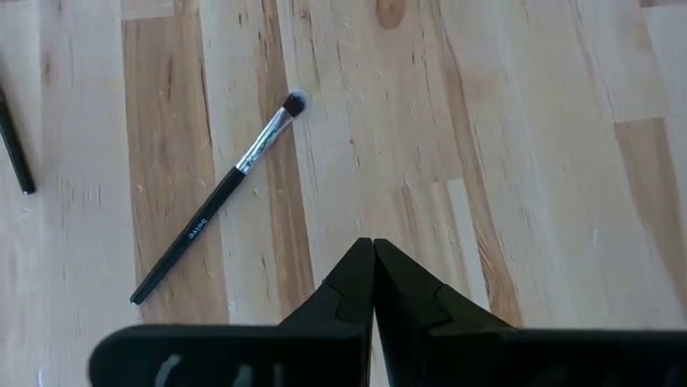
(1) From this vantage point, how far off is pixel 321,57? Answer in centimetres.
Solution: 19.8 centimetres
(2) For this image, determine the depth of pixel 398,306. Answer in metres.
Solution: 0.074 metres
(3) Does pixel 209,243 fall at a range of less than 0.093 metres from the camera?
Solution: nope
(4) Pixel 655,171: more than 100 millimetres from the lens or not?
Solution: yep
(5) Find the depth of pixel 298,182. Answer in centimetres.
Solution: 18.6 centimetres
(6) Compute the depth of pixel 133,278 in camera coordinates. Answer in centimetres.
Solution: 17.5 centimetres
